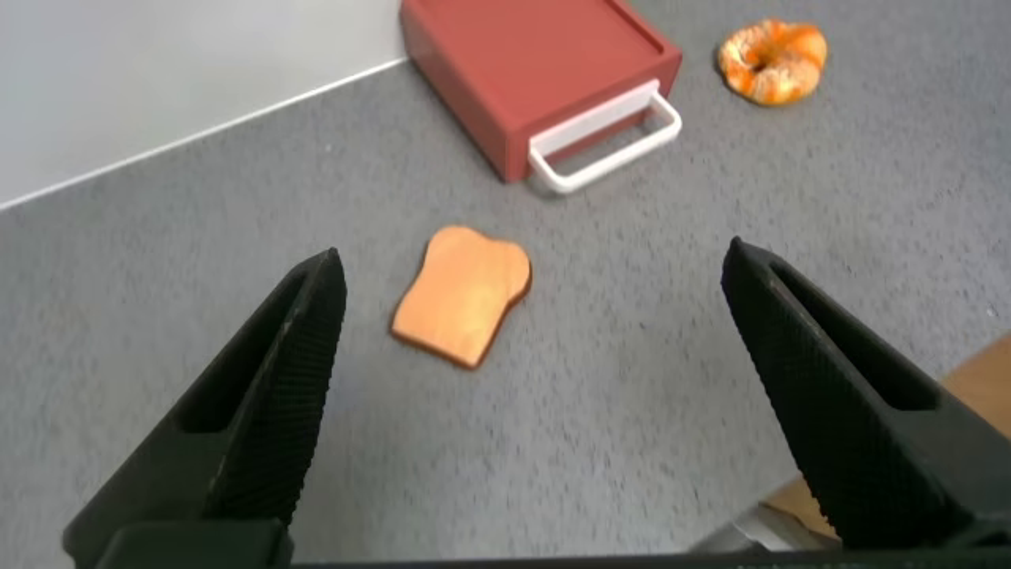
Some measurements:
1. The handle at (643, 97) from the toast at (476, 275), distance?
That's roughly 0.244 meters.
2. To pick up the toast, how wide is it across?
0.083 meters
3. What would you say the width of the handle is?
I'd say 0.060 meters.
